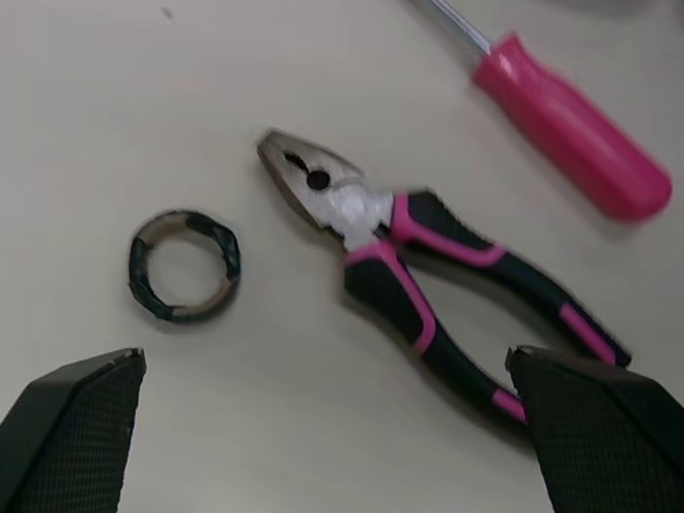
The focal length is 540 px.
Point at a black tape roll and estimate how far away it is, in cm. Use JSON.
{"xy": [168, 225], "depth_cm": 21.3}
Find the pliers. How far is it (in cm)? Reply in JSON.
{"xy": [377, 225], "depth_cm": 20.3}
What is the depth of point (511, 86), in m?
0.209
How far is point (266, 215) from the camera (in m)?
0.209
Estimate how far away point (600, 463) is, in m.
0.074
